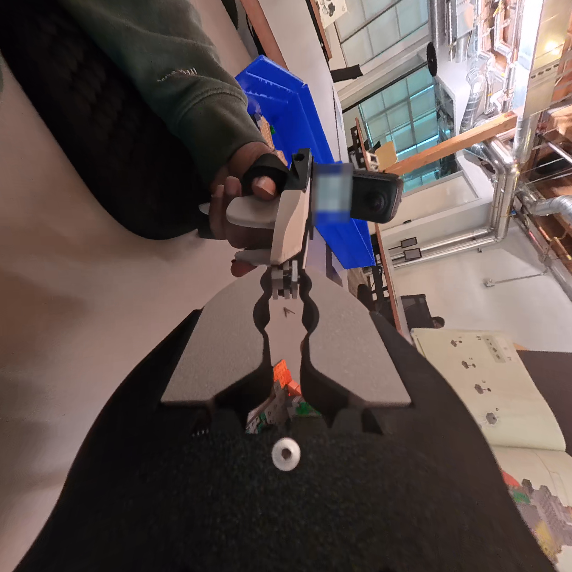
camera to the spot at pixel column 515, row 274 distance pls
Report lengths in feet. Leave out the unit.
13.5

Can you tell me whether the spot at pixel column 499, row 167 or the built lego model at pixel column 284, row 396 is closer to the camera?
built lego model at pixel column 284, row 396

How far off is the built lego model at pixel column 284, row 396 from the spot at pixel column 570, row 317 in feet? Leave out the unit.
17.0

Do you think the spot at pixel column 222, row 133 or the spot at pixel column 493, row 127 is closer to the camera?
spot at pixel column 222, row 133

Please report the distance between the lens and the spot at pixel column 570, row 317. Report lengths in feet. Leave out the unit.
11.4

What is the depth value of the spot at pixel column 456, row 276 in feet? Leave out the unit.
15.3

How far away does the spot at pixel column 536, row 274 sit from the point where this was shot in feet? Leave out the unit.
13.0

